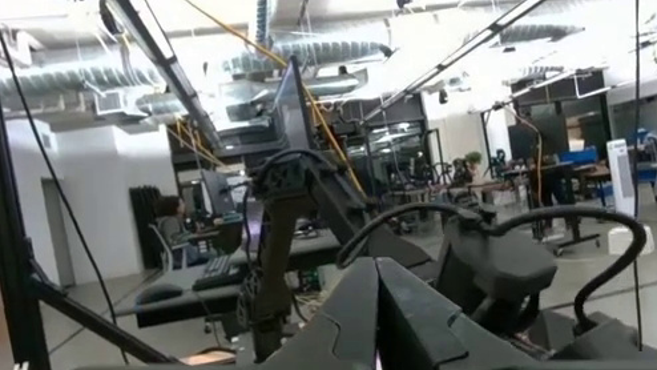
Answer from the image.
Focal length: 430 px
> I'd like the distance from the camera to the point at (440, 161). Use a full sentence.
The point at (440, 161) has a depth from the camera of 5.24m.
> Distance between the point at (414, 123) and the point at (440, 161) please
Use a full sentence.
Between the point at (414, 123) and the point at (440, 161), the distance is 0.58m.
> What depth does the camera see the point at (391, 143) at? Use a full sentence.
Looking through the camera, the point at (391, 143) is about 5.33m away.
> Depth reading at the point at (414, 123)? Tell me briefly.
The depth of the point at (414, 123) is 5.36m.
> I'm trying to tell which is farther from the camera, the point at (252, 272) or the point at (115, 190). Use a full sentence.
Of the point at (252, 272) and the point at (115, 190), the more distant from the viewpoint is the point at (115, 190).
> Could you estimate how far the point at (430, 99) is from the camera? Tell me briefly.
The camera is separated from the point at (430, 99) by 5.35m.
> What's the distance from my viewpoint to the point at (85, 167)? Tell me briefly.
The depth of the point at (85, 167) is 5.17m.
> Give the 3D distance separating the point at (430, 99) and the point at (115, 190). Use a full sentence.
Measured point to point, the point at (430, 99) and the point at (115, 190) are 3.99m apart.
